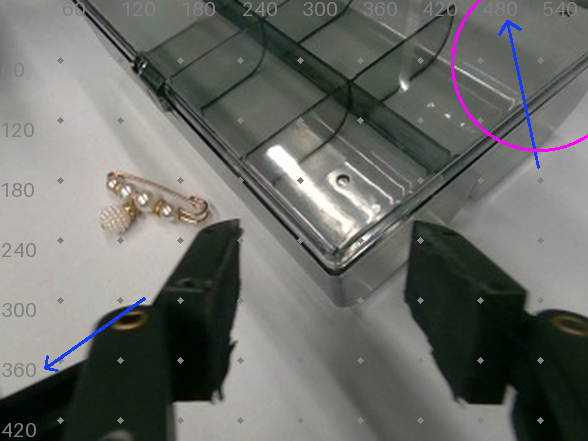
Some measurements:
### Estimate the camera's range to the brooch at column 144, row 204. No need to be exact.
17 centimetres

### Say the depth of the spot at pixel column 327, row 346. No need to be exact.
14 centimetres

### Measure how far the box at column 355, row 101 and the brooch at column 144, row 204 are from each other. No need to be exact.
10 centimetres

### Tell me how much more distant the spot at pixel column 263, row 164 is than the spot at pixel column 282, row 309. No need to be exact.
3 centimetres

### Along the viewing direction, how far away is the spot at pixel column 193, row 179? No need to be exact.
18 centimetres

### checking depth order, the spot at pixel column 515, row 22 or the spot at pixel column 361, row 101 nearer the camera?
the spot at pixel column 361, row 101

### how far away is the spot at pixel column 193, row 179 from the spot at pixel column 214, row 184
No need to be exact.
1 centimetre

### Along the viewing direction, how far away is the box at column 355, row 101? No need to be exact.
17 centimetres

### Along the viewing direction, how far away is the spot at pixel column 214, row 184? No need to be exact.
17 centimetres

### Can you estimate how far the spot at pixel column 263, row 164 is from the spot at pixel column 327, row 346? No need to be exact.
8 centimetres

